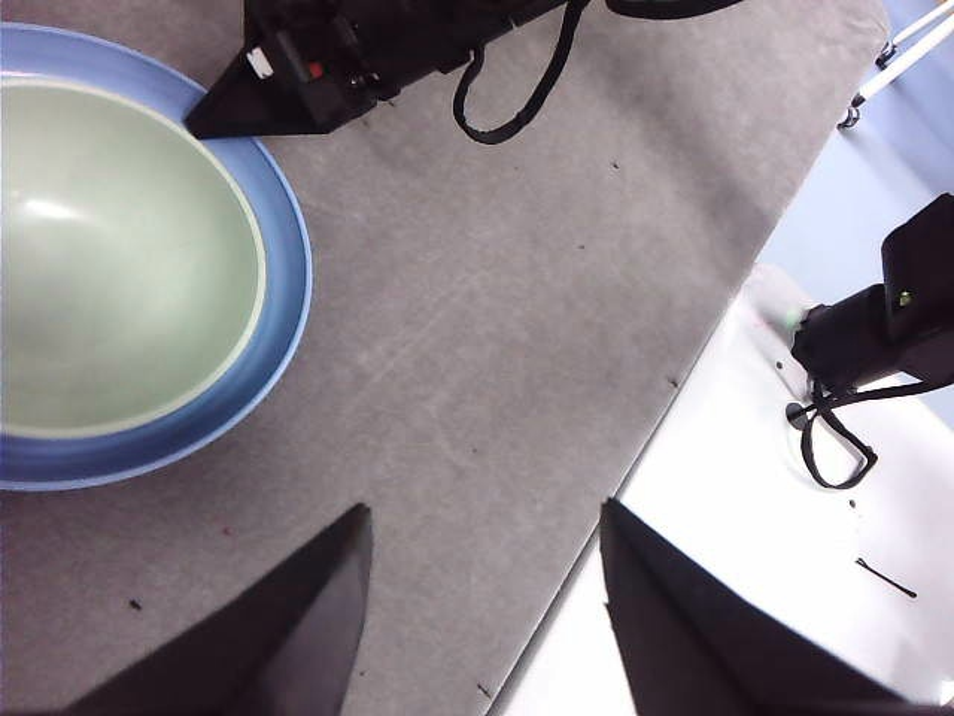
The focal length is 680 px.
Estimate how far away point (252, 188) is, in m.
0.314
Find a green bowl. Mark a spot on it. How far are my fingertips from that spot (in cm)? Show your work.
Where the fingertips would meet: at (493, 521), depth ~ 12.3 cm
Green bowl: at (119, 254), depth ~ 30.4 cm
Ahead = object depth - fingertip depth = 30.4 - 12.3 = 18.1 cm
Right of the fingertips ~ -16.5 cm
Down from the fingertips ~ -7.6 cm
Distance = sqrt(ahead**2 + right**2 + down**2) = sqrt(18.1**2 + (-16.5)**2 + (-7.6)**2) = 25.6 cm
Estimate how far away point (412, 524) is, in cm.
33.5
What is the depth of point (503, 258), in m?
0.413
